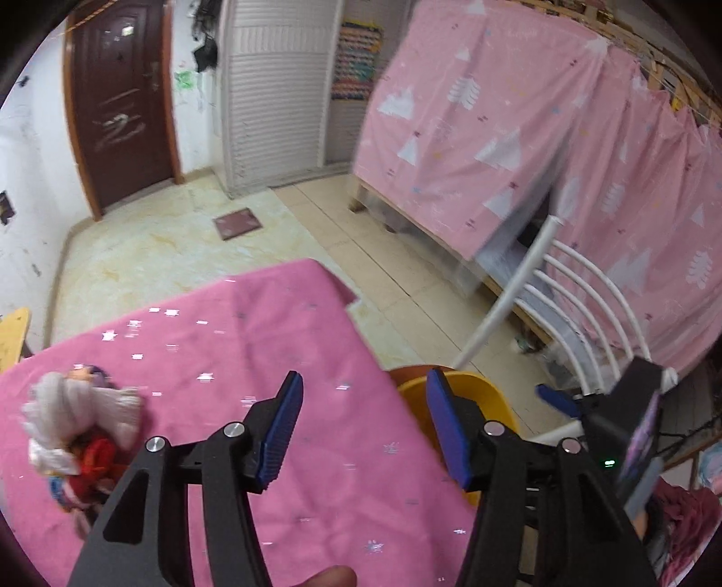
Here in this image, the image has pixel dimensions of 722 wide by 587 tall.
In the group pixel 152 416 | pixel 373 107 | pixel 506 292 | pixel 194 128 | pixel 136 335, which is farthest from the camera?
pixel 194 128

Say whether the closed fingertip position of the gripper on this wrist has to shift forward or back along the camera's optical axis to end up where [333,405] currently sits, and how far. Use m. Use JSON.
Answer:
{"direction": "forward", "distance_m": 0.102}

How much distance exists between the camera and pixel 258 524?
6.11 inches

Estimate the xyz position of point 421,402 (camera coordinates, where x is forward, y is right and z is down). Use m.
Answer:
(0.454, 0.101, 0.163)

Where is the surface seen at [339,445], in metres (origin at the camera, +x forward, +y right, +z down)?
(0.210, -0.020, 0.114)

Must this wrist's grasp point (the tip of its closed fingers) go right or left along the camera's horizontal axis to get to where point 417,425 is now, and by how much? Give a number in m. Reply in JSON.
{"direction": "right", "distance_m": 0.050}

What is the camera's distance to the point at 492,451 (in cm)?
6.6

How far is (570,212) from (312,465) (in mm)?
1182

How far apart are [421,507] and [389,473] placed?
42 millimetres

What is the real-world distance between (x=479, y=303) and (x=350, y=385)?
1331mm

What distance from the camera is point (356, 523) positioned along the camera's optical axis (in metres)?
0.169

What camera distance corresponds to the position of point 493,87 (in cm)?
80.1

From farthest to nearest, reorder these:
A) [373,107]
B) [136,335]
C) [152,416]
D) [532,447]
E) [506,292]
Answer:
[373,107], [506,292], [136,335], [152,416], [532,447]

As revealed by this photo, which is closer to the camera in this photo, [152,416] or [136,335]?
[152,416]

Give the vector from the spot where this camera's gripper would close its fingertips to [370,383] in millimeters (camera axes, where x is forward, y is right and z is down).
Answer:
(122, 7, 35)

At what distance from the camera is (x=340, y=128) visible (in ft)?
5.959

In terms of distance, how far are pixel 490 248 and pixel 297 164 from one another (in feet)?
4.925

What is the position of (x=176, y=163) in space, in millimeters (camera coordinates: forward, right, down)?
(1648, -1520, -1179)

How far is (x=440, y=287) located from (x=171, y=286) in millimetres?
1417

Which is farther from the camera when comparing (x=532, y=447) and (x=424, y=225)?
(x=424, y=225)

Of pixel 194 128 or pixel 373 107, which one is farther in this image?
pixel 194 128

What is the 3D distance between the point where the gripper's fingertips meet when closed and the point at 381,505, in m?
0.134

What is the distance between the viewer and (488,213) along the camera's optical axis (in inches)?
41.28

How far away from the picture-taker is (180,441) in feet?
0.595

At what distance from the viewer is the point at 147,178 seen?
5.209 feet

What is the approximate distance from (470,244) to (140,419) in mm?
1252

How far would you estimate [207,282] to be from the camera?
1.225 metres
